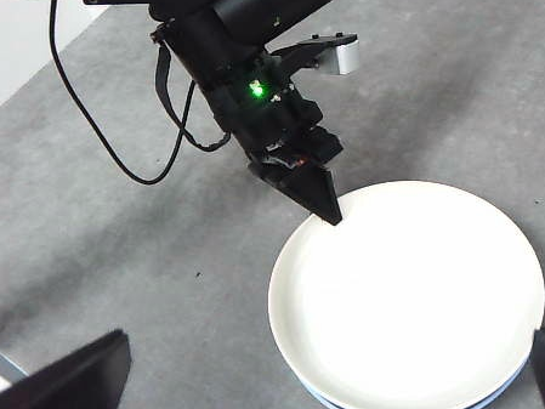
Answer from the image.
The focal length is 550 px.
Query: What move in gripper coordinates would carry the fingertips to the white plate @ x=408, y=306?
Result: Right 0.061 meters, down 0.149 meters, forward 0.267 meters.
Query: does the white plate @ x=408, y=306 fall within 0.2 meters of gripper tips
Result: No.
